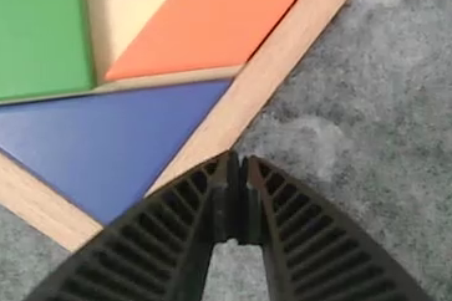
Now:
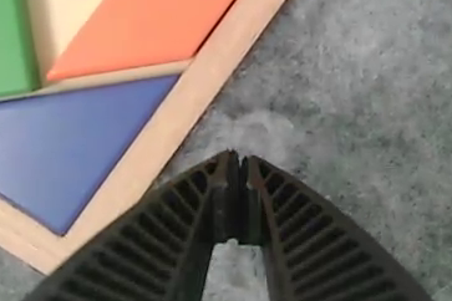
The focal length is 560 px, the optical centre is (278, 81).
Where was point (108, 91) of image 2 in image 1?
[164, 92]
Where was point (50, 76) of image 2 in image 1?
[108, 76]
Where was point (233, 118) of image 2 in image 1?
[281, 122]
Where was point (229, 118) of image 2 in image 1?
[278, 122]
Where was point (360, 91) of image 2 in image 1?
[402, 101]
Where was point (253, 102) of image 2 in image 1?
[299, 108]
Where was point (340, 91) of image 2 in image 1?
[384, 100]
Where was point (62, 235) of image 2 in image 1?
hidden
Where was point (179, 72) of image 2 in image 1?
[233, 76]
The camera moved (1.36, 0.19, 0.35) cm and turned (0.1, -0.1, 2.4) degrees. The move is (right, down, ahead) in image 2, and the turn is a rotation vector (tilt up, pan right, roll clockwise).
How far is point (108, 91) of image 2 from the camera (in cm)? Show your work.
In image 1: (164, 92)
Lens distortion: small
With the camera's turn undone = (164, 92) rotated by (-0.1, 0.1, -2.4) degrees = (166, 98)
Parallax in x = 166 - 108 = 58 px
Pixels from centre = 166 - 278 = -112 px
Depth = (focal length · move right - pixels from centre · move ahead) / parallax = (560 · 1.36 - (-112) · 0.35) / 58 = (761.6 - (-39.2)) / 58 = 800.8 / 58 = 13.8 cm
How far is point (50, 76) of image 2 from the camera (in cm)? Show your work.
In image 1: (108, 76)
Lens distortion: small
With the camera's turn undone = (108, 76) rotated by (-0.1, 0.1, -2.4) degrees = (109, 84)
Parallax in x = 109 - 50 = 59 px
Pixels from centre = 109 - 278 = -169 px
Depth = (focal length · move right - pixels from centre · move ahead) / parallax = (560 · 1.36 - (-169) · 0.35) / 59 = (761.6 - (-59.15)) / 59 = 820.75 / 59 = 13.9 cm
